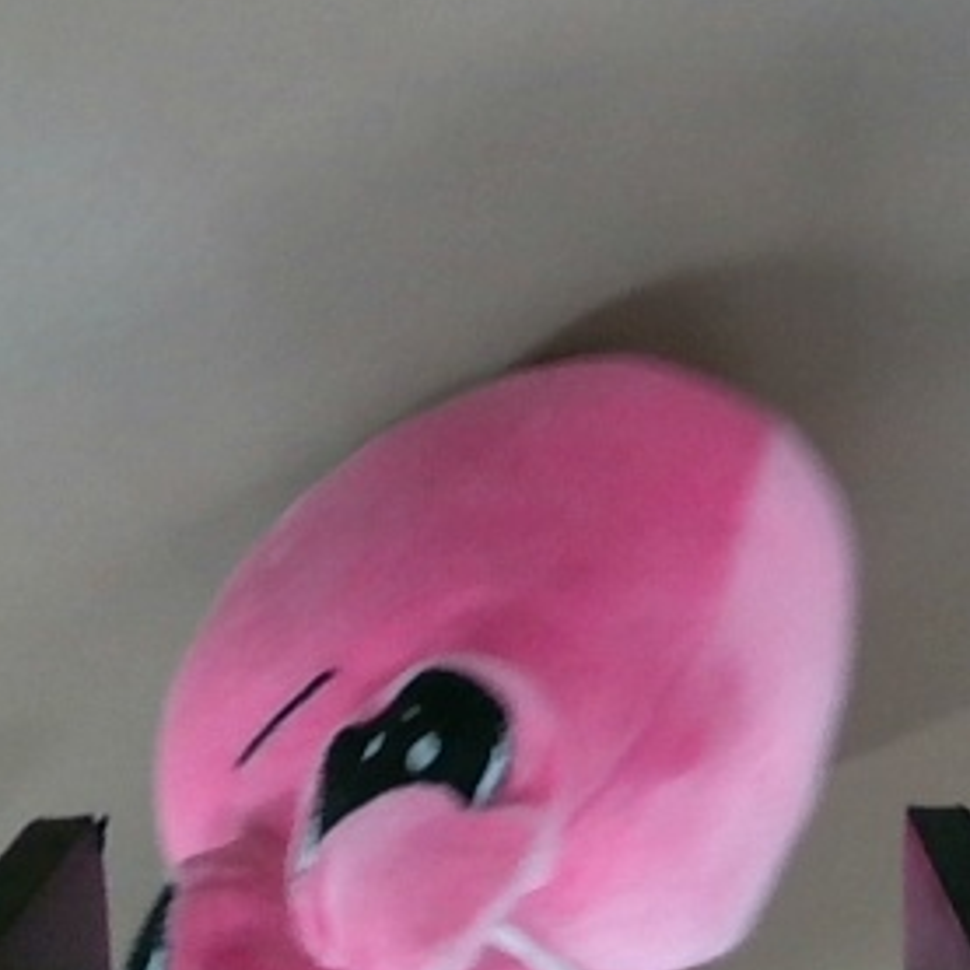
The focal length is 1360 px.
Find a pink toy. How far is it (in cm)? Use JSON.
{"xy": [499, 730], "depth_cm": 23.3}
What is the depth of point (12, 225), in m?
0.40
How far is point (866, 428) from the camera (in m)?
0.38
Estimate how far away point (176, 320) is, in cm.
39.8
